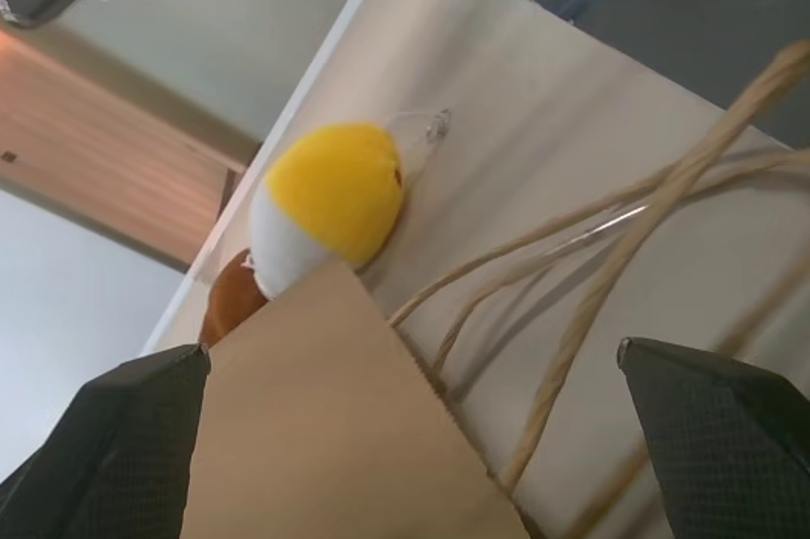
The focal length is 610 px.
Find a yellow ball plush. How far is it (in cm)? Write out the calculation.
Position in the image: (329, 198)
Opposite edges: (252, 229), (402, 176)
Span in the image = √((402 − 252)² + (229 − 176)²) = 159 px
True span ≈ 7.5 cm
Distance from the camera = focal length × true span / span in the image = 610 × 7.5 / 159 = 28.8 cm
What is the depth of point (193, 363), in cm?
9.6
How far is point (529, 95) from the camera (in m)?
0.24
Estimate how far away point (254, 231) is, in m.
0.29
